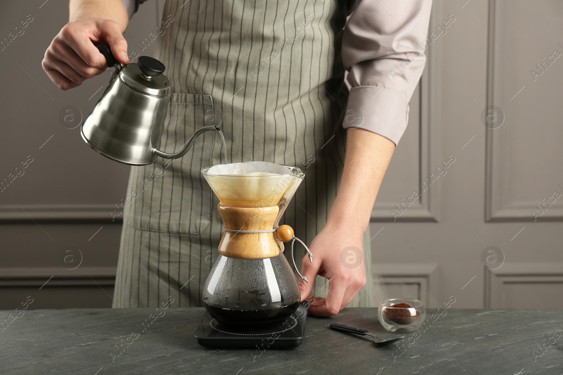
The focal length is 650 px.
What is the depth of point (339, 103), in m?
1.287
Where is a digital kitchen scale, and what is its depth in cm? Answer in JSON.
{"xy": [253, 332], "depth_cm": 84.4}
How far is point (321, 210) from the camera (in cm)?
124.0
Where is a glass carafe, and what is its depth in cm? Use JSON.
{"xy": [252, 246], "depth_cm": 84.7}
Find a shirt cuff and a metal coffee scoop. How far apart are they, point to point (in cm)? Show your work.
Shirt cuff: pixel (377, 112), depth: about 114.3 cm
Metal coffee scoop: pixel (364, 333), depth: about 88.0 cm
Gap in the image plane: about 33.7 cm
Depth gap = 114.3 - 88.0 = 26.3 cm
Straight-line distance = sqrt(gap in the image plane^2 + depth gap^2) = sqrt(33.7^2 + 26.3^2) = 42.7 cm
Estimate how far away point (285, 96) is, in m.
1.210
